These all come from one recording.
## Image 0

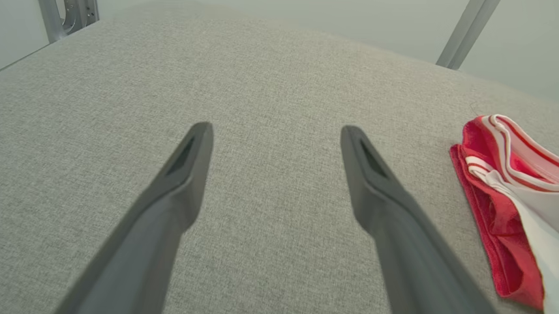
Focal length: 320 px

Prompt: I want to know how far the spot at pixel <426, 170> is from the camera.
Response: 27.9 centimetres

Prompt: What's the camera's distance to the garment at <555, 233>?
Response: 22.6 centimetres

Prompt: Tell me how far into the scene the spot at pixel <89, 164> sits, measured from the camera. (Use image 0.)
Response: 22.4 centimetres

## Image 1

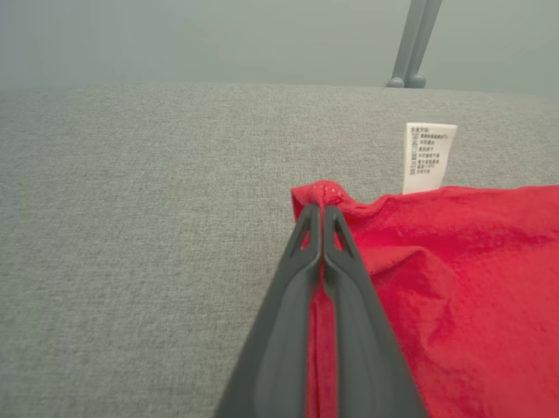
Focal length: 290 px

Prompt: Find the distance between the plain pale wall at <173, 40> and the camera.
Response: 49.4 centimetres

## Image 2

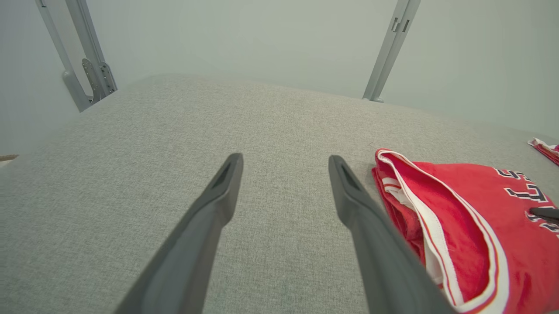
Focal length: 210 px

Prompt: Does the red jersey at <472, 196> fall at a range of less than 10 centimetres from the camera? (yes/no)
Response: No

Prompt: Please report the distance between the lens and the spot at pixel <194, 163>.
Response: 24.3 centimetres

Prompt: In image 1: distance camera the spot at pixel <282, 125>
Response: 21.5 centimetres

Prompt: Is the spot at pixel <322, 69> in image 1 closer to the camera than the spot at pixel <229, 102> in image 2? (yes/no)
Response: No

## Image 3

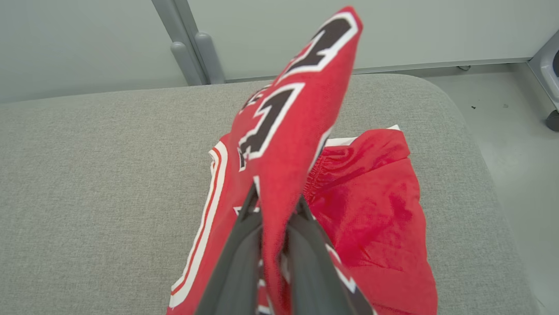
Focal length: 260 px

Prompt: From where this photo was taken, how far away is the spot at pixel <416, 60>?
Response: 71.9 centimetres

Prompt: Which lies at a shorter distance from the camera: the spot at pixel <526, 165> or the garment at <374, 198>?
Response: The garment at <374, 198>

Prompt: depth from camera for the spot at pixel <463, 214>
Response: 26.9 centimetres

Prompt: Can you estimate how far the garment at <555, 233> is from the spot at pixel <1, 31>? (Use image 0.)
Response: 91.9 centimetres

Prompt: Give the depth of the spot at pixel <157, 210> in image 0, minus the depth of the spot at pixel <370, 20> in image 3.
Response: -51.9 centimetres

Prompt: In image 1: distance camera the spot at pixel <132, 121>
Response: 21.9 centimetres

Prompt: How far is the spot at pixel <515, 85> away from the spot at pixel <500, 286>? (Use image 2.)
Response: 91.2 centimetres

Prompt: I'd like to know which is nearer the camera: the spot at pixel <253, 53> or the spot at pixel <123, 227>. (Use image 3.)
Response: The spot at pixel <123, 227>

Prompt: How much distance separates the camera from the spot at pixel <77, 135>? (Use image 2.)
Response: 26.8 centimetres

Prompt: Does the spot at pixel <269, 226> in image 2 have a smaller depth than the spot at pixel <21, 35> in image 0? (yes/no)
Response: Yes

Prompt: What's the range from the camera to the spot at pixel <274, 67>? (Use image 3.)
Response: 69.3 centimetres

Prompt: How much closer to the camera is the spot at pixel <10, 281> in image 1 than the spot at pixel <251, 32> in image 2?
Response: 50.9 centimetres

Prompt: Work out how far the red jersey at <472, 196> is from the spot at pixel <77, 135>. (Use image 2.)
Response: 47.2 centimetres

